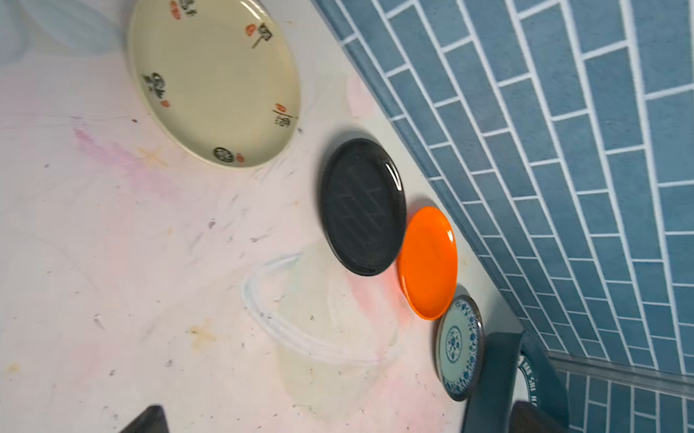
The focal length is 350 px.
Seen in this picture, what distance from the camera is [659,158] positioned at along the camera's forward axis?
0.399 m

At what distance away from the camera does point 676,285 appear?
1.793 feet

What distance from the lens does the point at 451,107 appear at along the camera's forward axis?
0.457m

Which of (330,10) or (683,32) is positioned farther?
(330,10)

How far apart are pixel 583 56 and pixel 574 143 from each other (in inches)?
4.27

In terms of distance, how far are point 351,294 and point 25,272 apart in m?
0.288

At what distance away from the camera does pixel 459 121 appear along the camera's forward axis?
1.536ft

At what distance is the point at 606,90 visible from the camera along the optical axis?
0.367 metres

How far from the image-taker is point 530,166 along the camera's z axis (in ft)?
1.575

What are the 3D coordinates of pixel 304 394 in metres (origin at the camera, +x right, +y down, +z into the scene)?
(-0.044, 0.168, 0.349)

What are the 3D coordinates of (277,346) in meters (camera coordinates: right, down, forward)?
(-0.067, 0.116, 0.329)

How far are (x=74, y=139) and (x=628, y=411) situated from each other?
107.2 centimetres

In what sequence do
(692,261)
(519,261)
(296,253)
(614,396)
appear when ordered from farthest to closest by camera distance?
(614,396), (519,261), (692,261), (296,253)

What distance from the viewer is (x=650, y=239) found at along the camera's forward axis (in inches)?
19.50

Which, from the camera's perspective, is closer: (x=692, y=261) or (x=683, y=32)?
(x=683, y=32)

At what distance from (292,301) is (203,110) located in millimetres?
185

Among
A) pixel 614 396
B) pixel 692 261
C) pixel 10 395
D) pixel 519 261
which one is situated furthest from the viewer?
pixel 614 396

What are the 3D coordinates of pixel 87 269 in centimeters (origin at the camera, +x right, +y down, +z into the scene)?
(-17.3, 3.3, 22.5)

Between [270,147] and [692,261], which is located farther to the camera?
[692,261]

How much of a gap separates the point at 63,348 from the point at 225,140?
0.592 ft

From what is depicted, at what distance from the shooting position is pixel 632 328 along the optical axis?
0.682m

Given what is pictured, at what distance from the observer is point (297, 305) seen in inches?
13.73

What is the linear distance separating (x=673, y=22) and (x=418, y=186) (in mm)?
298
